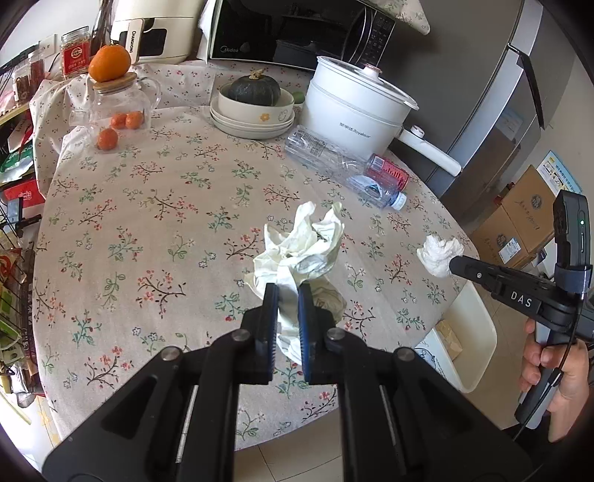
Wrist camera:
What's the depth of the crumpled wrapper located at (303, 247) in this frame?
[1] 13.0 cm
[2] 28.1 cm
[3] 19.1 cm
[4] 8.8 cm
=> 1
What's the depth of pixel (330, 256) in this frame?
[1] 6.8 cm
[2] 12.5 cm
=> 2
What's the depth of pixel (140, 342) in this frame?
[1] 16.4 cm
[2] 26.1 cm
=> 1
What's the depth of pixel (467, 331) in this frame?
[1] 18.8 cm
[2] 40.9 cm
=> 2
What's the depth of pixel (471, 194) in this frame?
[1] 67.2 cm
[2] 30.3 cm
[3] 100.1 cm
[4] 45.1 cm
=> 1
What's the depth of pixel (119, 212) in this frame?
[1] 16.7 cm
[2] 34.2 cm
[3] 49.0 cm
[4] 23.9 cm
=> 4
